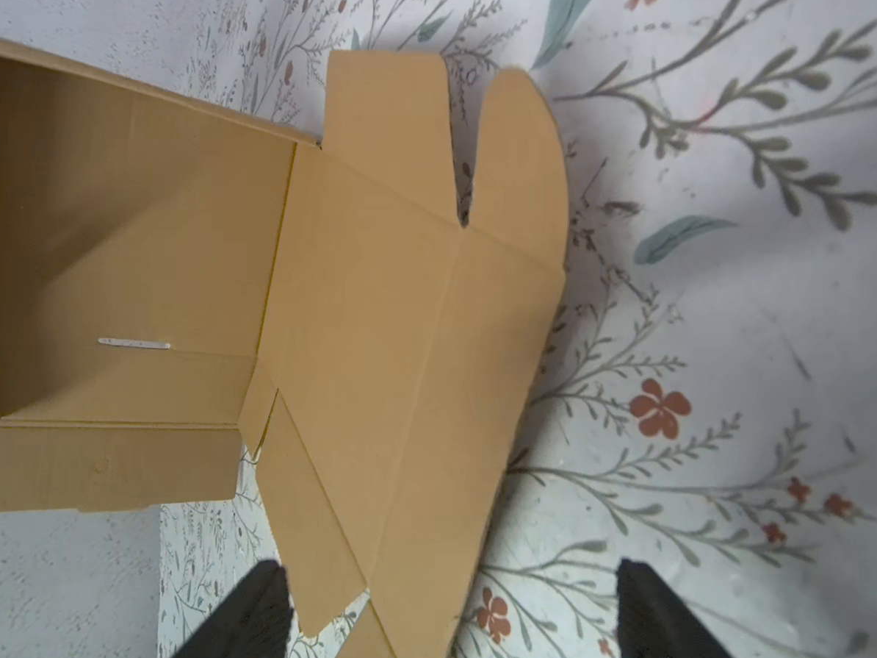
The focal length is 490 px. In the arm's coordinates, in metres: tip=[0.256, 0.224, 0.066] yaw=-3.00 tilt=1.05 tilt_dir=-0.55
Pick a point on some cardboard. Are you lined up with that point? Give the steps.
Cardboard: pixel (147, 218)
Where the gripper would land if lowered vertically: (630, 538)
Error right in the picture ≈ -0.247 m
Error up in the picture ≈ 0.123 m
Picture right, in the arm's axes = (cos(yaw), sin(yaw)) = (cos(-3.00), sin(-3.00)) = (-0.990, -0.141)
Picture up, in the arm's axes = (-sin(yaw), cos(yaw)) = (0.141, -0.990)
Move = error right × picture right + error up × picture up = -0.247 × (-0.990, -0.141) + 0.123 × (0.141, -0.990) = (0.262, -0.087) m
New position = tip + move = (0.256, 0.224) + (0.262, -0.087) = (0.518, 0.137) m
Distance to move = √(0.262² + (-0.087)²) = 0.276 m
Lined up (within 0.02 m)? 0.276 ≥ 0.02, so no
